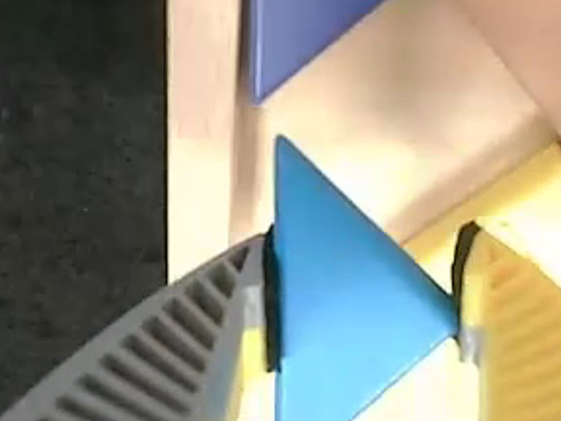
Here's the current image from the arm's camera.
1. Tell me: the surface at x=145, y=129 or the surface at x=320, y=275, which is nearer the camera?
the surface at x=320, y=275
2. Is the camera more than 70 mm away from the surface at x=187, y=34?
yes
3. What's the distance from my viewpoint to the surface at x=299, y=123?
approximately 139 mm
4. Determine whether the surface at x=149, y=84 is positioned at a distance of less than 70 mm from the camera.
no
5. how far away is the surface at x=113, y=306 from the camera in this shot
approximately 167 mm
